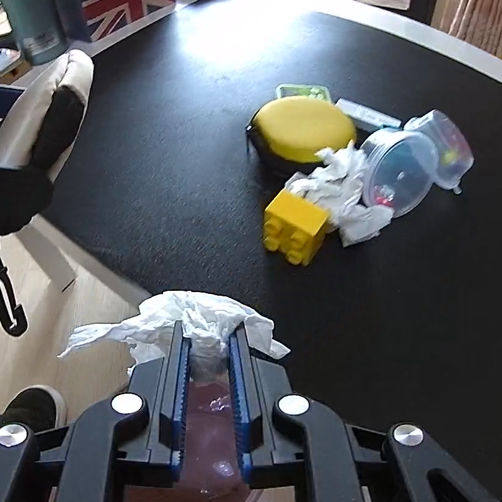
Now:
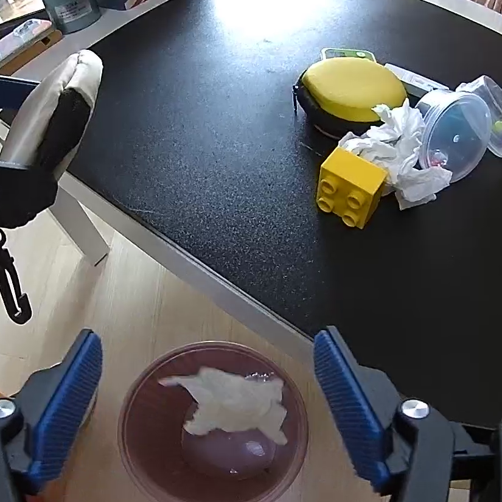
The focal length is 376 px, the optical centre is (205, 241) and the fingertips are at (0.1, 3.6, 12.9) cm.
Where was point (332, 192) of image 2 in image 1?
[276, 232]
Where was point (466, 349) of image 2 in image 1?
[410, 376]
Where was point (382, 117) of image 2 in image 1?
[325, 160]
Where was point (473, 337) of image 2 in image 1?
[416, 364]
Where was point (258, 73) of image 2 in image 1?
[214, 112]
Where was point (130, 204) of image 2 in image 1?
[89, 242]
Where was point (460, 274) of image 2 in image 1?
[403, 304]
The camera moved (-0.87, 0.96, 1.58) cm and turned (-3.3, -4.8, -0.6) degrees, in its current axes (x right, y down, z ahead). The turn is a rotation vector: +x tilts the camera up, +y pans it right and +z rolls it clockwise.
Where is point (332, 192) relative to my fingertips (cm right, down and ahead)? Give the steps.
In image 1: (276, 232)
Lens distortion: too large to triangulate
Estimated depth ≈ 18.4 cm
Right of the camera ≈ 6.5 cm
Down from the camera ≈ -2.5 cm
Offset = (right, down, depth) - fingertips = (6.5, -2.5, 18.4) - (0.1, 3.6, 12.9) = (6.4, -6.1, 5.5) cm
If I closed now, would that point be between the fingertips? no
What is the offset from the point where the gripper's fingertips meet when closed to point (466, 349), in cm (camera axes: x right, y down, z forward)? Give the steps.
In image 1: (410, 376)
Lens distortion: too large to triangulate
Estimated depth ≈ 14.8 cm
Right of the camera ≈ 13.0 cm
Down from the camera ≈ 5.4 cm
Offset = (right, down, depth) - fingertips = (13.0, 5.4, 14.8) - (0.1, 3.6, 12.9) = (12.9, 1.8, 1.9) cm
If I closed now, would that point be between the fingertips? no
